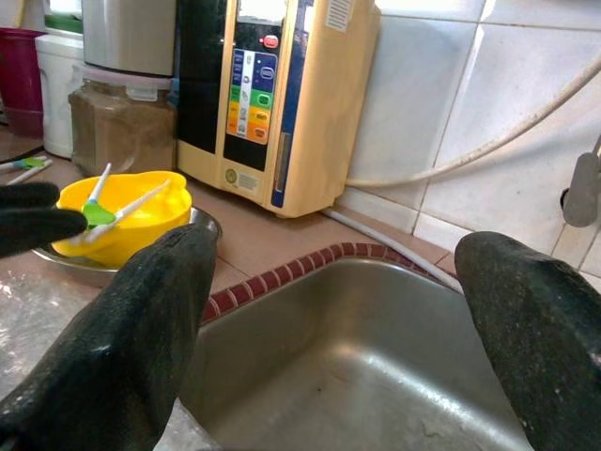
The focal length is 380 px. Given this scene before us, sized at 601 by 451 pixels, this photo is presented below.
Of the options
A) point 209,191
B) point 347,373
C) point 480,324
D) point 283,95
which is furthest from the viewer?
point 209,191

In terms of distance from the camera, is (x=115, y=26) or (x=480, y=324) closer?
(x=480, y=324)

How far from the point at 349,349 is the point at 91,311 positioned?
442mm

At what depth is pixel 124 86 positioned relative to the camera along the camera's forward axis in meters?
0.450

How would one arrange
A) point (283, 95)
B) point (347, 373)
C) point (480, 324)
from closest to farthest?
point (480, 324), point (283, 95), point (347, 373)

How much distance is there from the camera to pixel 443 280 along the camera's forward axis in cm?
41.3

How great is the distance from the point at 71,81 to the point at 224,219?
26.5cm

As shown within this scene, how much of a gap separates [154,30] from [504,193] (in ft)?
1.550

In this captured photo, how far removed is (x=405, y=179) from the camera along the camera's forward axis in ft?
1.645

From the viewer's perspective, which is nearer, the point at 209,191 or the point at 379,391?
the point at 379,391

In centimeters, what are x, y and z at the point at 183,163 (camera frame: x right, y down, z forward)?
(-16.1, -7.8, 52.7)

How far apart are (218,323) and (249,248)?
10.9cm

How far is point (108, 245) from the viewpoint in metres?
0.277

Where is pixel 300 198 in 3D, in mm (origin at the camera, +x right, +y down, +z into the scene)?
(3, -25, 443)

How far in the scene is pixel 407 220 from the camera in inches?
20.39

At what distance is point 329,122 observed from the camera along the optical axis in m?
0.431

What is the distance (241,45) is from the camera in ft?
1.395

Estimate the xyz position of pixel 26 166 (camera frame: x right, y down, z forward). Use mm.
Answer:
(-357, -70, 492)

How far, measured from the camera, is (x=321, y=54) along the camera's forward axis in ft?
1.250

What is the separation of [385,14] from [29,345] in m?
0.514

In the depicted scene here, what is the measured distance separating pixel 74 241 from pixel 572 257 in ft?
1.577

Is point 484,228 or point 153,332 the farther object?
point 484,228

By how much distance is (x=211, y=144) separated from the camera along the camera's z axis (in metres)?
0.482
